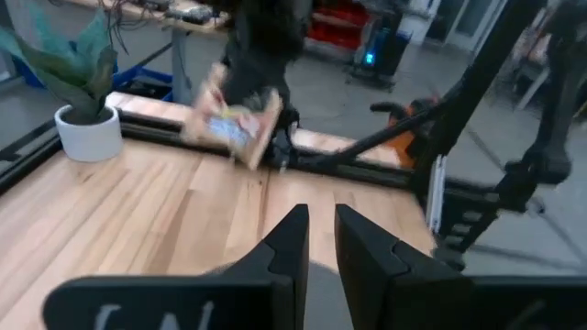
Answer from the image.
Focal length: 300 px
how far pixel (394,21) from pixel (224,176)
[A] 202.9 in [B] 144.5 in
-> [B] 144.5 in
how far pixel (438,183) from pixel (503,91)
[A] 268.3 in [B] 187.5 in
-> [B] 187.5 in
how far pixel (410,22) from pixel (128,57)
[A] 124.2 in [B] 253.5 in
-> [A] 124.2 in
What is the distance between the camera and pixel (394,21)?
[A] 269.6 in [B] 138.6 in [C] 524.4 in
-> [B] 138.6 in
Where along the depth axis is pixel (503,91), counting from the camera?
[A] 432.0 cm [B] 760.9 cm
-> [A] 432.0 cm
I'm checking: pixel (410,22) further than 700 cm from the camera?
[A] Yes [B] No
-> [B] No
